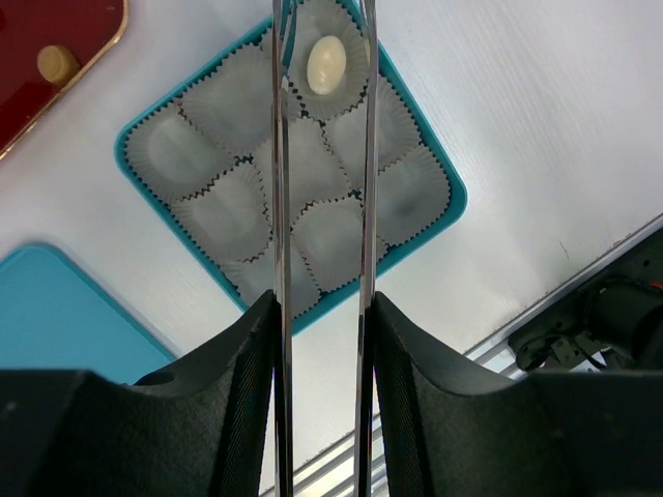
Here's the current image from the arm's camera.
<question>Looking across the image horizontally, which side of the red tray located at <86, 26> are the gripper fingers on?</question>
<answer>Right</answer>
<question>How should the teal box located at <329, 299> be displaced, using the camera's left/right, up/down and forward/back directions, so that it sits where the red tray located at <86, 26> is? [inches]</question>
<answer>Left 6.6 inches, up 7.6 inches, back 1.7 inches</answer>
